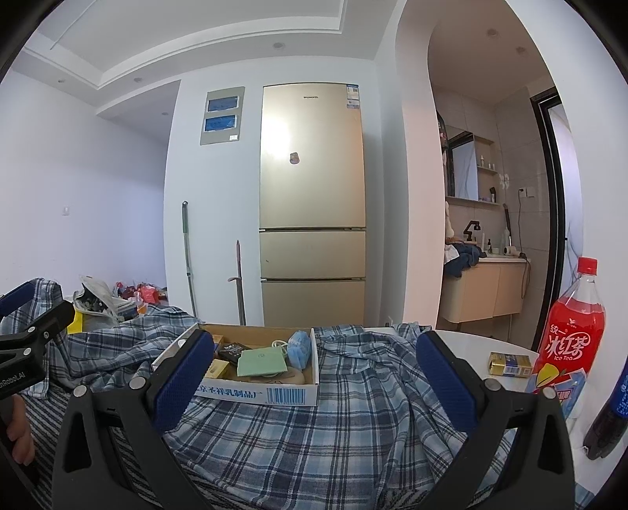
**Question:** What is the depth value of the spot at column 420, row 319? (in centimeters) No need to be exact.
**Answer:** 132 centimeters.

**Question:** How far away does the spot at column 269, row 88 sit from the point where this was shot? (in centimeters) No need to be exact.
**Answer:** 106 centimeters.

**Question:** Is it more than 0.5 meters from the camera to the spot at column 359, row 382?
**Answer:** No.

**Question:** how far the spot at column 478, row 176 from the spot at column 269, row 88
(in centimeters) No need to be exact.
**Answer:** 174 centimeters.

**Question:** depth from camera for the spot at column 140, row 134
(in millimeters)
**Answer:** 2431 millimeters.

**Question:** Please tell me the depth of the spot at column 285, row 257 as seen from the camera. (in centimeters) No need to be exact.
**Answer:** 119 centimeters.

